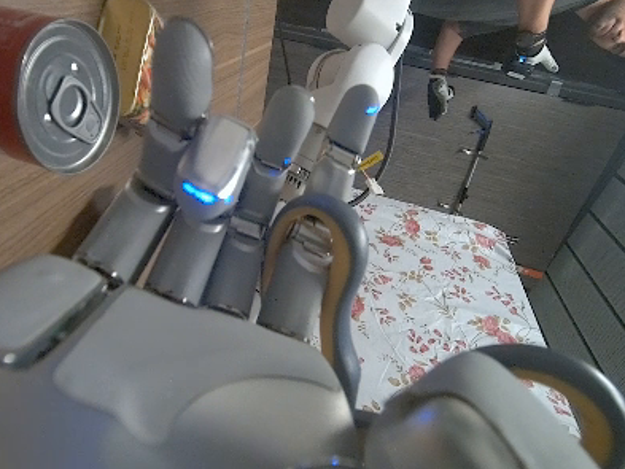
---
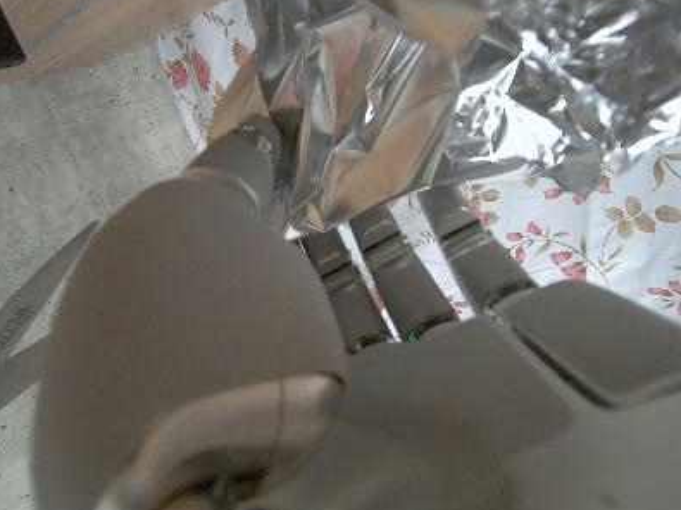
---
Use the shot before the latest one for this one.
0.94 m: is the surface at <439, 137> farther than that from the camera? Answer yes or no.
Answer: Yes.
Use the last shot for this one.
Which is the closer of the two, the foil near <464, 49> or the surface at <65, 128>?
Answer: The foil near <464, 49>.
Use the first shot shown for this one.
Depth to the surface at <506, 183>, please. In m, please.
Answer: 2.09 m.
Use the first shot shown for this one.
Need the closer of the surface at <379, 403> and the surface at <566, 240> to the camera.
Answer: The surface at <379, 403>.
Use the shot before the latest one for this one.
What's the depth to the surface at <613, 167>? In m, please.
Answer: 1.99 m.
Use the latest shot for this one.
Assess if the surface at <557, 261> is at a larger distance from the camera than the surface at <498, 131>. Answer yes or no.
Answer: Yes.
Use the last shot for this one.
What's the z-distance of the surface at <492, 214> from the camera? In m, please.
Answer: 0.55 m.
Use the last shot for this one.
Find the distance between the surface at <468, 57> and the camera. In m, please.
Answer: 0.10 m.
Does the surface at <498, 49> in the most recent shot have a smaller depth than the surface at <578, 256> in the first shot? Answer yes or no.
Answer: Yes.
